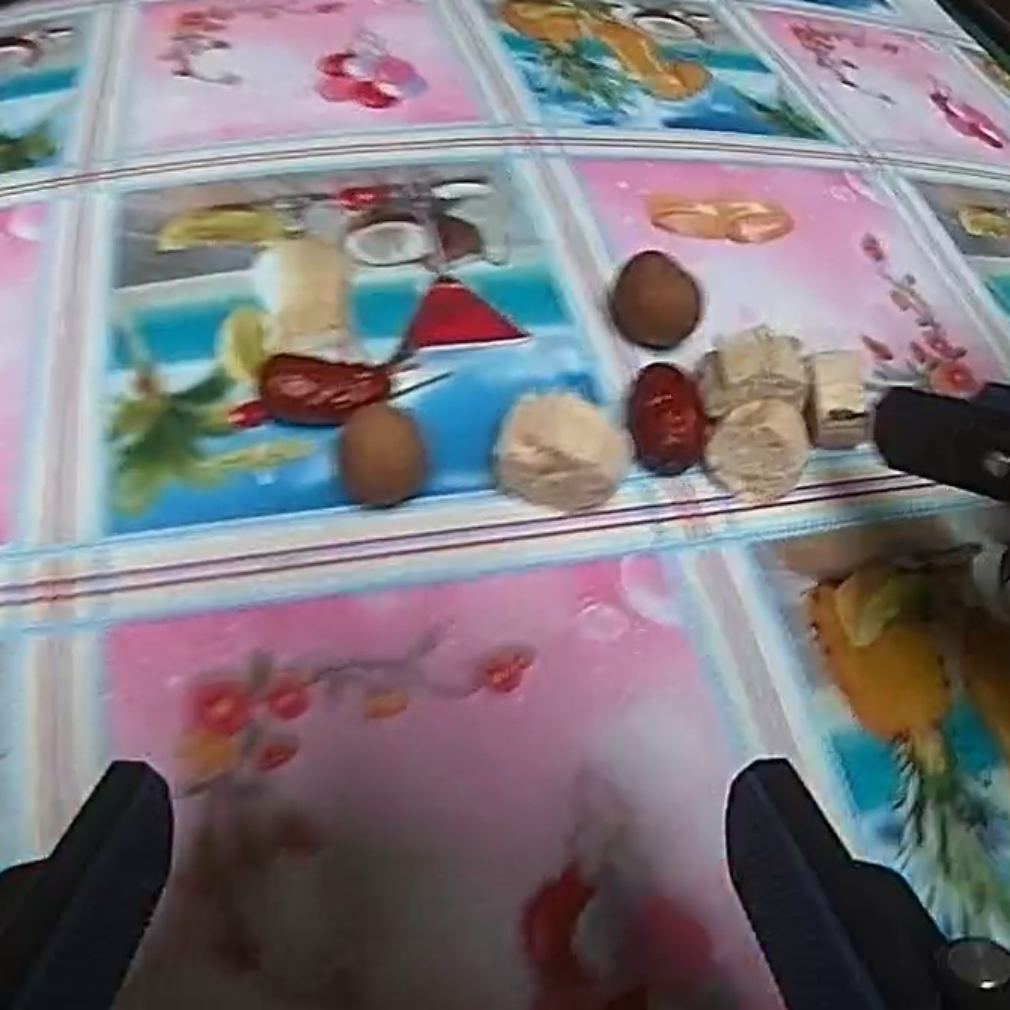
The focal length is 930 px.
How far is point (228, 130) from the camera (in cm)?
27.3
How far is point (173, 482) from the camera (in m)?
0.198
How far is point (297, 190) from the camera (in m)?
0.257
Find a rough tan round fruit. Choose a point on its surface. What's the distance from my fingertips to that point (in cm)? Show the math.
Where the fingertips would meet: pixel (443, 781), depth ~ 13.1 cm
Rough tan round fruit: pixel (383, 461), depth ~ 18.8 cm
Forward = object depth - fingertip depth = 18.8 - 13.1 = 5.7 cm
Right of the fingertips ~ -1.2 cm
Down from the fingertips ~ -5.1 cm
Distance = sqrt(forward**2 + right**2 + down**2) = sqrt(5.7**2 + (-1.2)**2 + (-5.1)**2) = 7.7 cm
